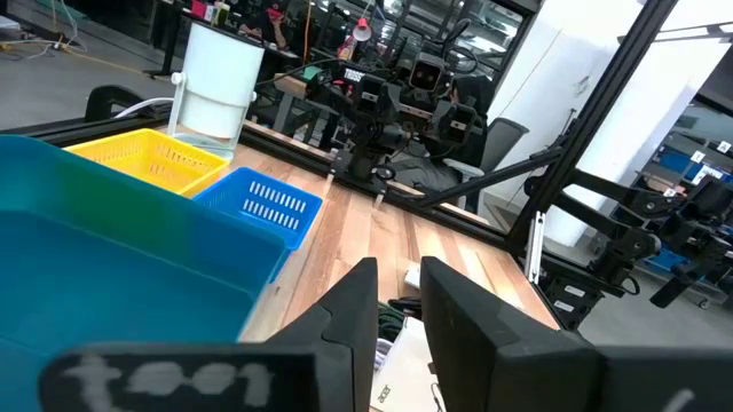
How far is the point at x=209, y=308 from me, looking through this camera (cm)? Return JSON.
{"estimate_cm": 31.8}
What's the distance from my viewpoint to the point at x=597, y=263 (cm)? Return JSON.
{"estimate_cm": 85.1}
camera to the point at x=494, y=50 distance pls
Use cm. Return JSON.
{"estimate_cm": 326.2}
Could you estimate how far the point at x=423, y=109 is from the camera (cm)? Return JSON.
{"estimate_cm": 59.1}
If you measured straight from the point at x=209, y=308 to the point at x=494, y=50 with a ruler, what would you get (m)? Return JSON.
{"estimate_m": 3.527}
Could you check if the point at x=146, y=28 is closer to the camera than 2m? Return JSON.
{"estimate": false}
